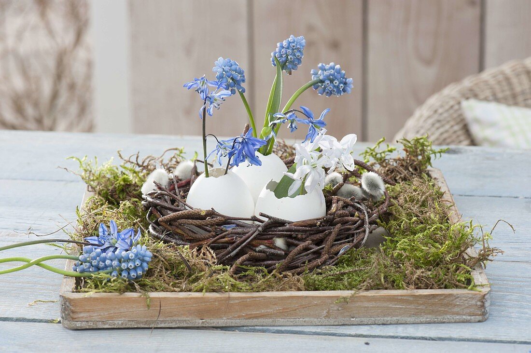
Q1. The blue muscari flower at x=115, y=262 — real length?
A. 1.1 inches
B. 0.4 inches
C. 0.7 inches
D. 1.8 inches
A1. D

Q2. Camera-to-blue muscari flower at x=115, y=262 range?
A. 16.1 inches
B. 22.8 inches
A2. B

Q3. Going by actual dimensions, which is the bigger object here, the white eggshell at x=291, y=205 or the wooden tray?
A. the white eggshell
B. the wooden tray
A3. B

